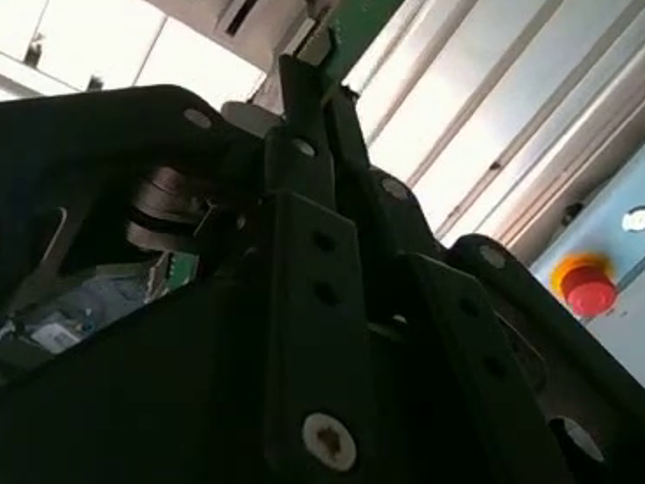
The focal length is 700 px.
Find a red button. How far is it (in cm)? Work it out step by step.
Position in the image: (589, 293)
Opposite edges: (573, 269), (602, 311)
Span in pixels = √((602 - 573)² + (311 - 269)²) = 51 px
Actual span ≈ 2.8 cm
Distance = focal length × actual span / span in pixels = 700 × 2.8 / 51 = 38.4 cm
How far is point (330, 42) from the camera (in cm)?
16.5
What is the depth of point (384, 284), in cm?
10.9
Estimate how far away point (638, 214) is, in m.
0.391
